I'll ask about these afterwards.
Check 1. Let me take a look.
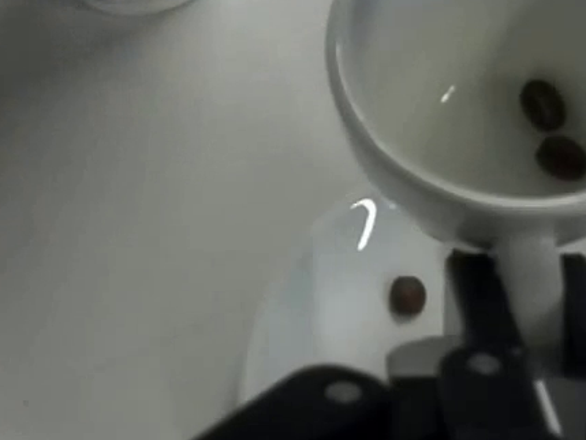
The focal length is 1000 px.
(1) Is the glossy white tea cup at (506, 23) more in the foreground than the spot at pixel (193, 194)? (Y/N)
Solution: Y.
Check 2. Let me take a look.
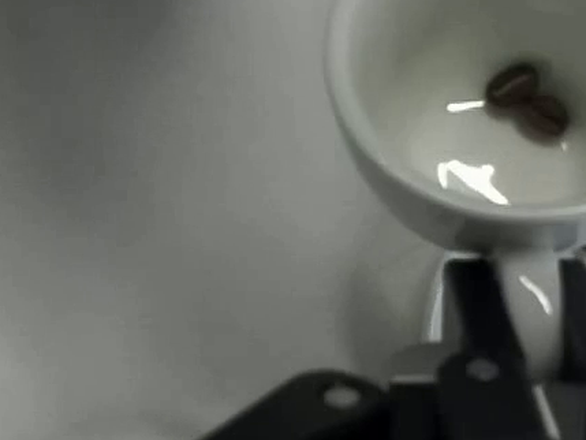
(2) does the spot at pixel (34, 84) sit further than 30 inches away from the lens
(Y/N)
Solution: N.
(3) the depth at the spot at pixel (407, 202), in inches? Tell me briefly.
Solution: About 6.2 inches from the camera.
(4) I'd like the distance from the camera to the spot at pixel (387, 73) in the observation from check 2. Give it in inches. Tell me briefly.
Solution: About 7.1 inches.
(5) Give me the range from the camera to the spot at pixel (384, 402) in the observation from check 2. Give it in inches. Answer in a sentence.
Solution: I'd say 4.7 inches.
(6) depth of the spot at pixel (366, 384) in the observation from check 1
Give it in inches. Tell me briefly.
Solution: Maybe 4.8 inches.
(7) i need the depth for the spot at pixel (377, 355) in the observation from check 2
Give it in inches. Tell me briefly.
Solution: Looks like 12.2 inches.
